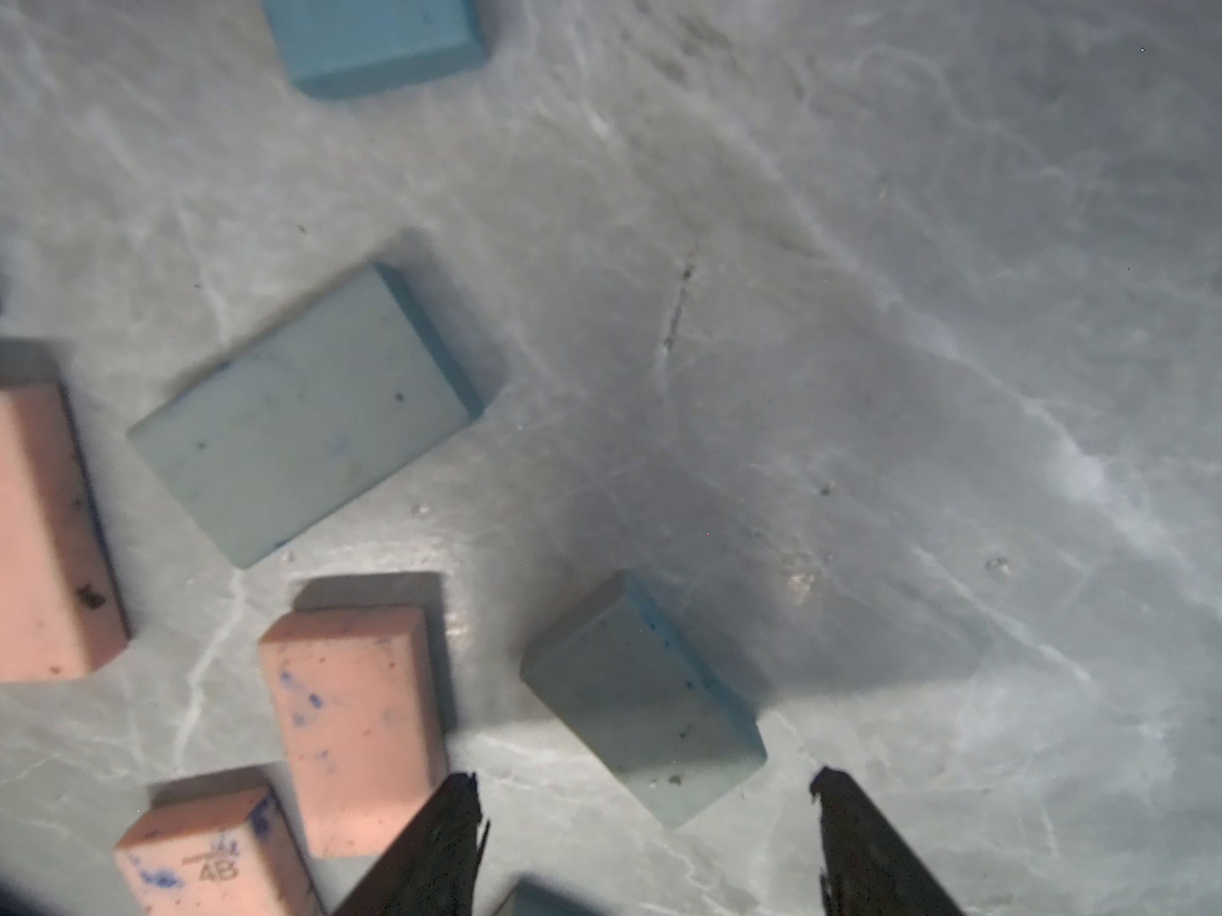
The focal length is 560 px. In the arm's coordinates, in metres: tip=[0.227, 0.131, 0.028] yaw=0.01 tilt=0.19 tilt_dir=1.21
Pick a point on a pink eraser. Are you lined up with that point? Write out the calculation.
Pink eraser: at (357, 725)
Where the gripper would land: (649, 755)
Offset right in the image ≈ -0.051 m
Offset up in the image ≈ 0.011 m
Image right, in the arm's axes = (cos(yaw), sin(yaw)) = (cos(0.01), sin(0.01)) = (1.000, 0.010)
Image up, in the arm's axes = (-sin(yaw), cos(yaw)) = (-0.010, 1.000)
Move = offset right * image right + offset up * image up = -0.051 * (1.000, 0.010) + 0.011 * (-0.010, 1.000) = (-0.051, 0.010) m
Goal = tip + move = (0.227, 0.131) + (-0.051, 0.010) = (0.176, 0.141) m
Distance to move = sqrt((-0.051)^2 + 0.010^2) = 0.052 m
Lined up (within 0.02 m)? 0.052 >= 0.02, so no
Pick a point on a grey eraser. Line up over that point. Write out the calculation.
Grey eraser: at (638, 699)
Where the gripper would land: (649, 755)
Offset right in the image ≈ -0.002 m
Offset up in the image ≈ 0.012 m
Image right, in the arm's axes = (cos(yaw), sin(yaw)) = (cos(0.01), sin(0.01)) = (1.000, 0.010)
Image up, in the arm's axes = (-sin(yaw), cos(yaw)) = (-0.010, 1.000)
Move = offset right * image right + offset up * image up = -0.002 * (1.000, 0.010) + 0.012 * (-0.010, 1.000) = (-0.002, 0.012) m
Goal = tip + move = (0.227, 0.131) + (-0.002, 0.012) = (0.225, 0.143) m
Distance to move = sqrt((-0.002)^2 + 0.012^2) = 0.012 m
Lined up before the move (within 0.02 m)? 0.012 < 0.02, so yes
